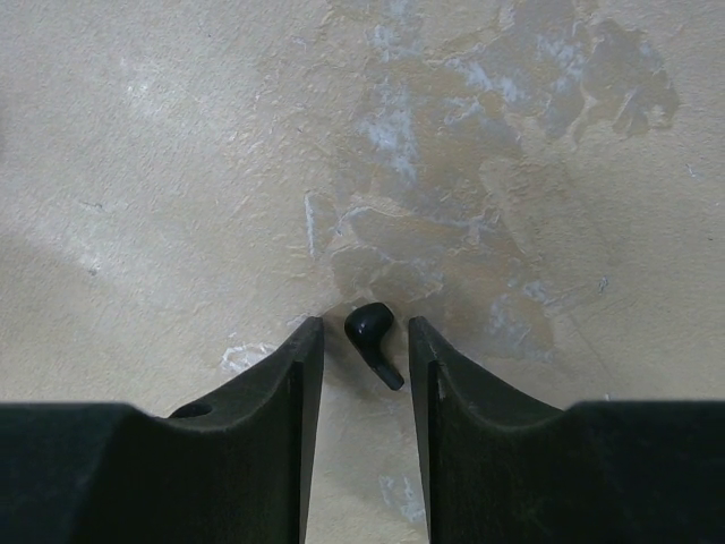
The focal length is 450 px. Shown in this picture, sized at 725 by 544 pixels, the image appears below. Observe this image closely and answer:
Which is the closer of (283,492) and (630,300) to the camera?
(283,492)

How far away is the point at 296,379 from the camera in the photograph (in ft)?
0.313

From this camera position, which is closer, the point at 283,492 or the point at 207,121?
the point at 283,492

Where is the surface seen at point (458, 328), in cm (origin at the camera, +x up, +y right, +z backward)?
(-1.7, 3.1, -15.4)

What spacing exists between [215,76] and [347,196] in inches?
2.12

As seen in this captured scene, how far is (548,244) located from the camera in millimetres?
148

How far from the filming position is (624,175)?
143mm

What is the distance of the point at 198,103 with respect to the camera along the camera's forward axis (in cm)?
13.7

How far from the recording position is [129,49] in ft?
0.436

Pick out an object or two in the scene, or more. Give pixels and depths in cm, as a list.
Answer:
- tiny black earbud (372, 339): 14.9 cm

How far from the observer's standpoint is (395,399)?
160mm

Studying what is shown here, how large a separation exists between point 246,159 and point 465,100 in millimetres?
71

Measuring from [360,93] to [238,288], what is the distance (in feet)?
0.244

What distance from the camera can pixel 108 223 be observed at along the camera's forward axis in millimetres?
145

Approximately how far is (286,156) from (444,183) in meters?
0.051

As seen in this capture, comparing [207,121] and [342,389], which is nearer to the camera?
[207,121]

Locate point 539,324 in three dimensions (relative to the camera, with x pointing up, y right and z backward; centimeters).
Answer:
(-1.6, 5.9, -15.4)

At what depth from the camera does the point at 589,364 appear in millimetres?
158
